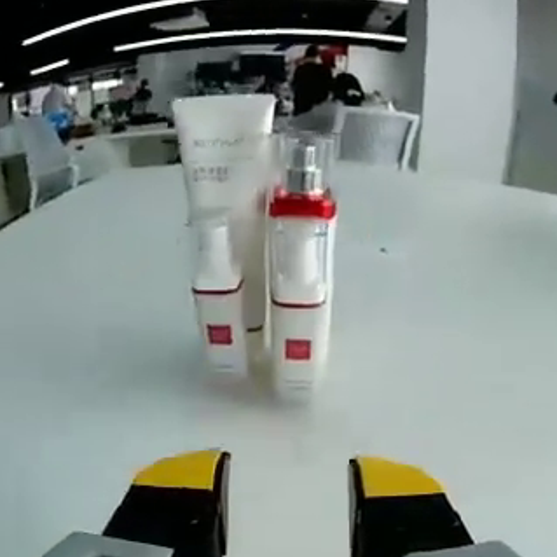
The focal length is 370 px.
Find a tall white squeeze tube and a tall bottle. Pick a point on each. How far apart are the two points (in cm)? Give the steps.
Tall white squeeze tube: at (224, 130), depth: about 19.1 cm
Tall bottle: at (302, 203), depth: about 19.5 cm
Offset across the image: about 6.1 cm
Depth offset = 19.5 - 19.1 = 0.4 cm
Straight-line distance = sqrt(offset across the image^2 + depth offset^2) = sqrt(6.1^2 + 0.4^2) = 6.1 cm
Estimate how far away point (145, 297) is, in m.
0.35
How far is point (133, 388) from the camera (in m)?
0.24
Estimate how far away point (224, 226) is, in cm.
20.0
